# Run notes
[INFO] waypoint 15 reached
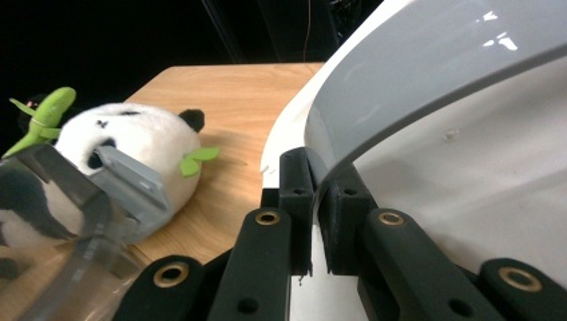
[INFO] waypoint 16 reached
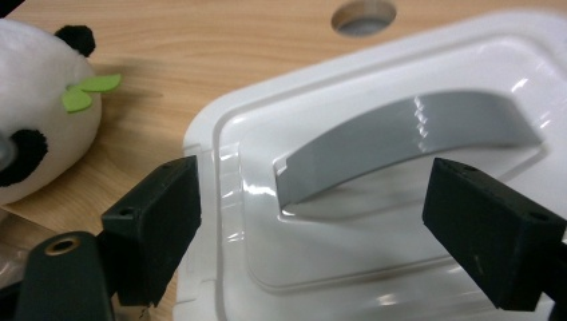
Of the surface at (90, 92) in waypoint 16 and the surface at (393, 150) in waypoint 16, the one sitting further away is the surface at (90, 92) in waypoint 16.
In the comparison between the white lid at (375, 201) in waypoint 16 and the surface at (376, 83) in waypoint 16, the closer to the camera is the white lid at (375, 201) in waypoint 16.
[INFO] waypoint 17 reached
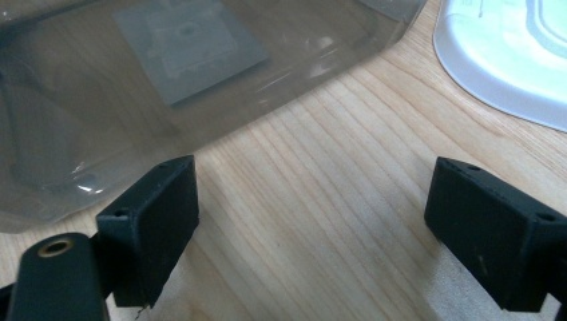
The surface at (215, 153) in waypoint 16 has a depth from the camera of 18.2 centimetres.
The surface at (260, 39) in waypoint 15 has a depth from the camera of 139.7 centimetres.
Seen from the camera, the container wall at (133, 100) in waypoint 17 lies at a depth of 12.6 centimetres.
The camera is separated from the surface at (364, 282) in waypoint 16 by 13.0 centimetres.
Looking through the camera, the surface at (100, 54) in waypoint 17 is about 14.0 centimetres away.
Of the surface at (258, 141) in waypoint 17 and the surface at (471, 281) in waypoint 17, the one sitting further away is the surface at (258, 141) in waypoint 17.
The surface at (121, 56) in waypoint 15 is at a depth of 106.3 centimetres.
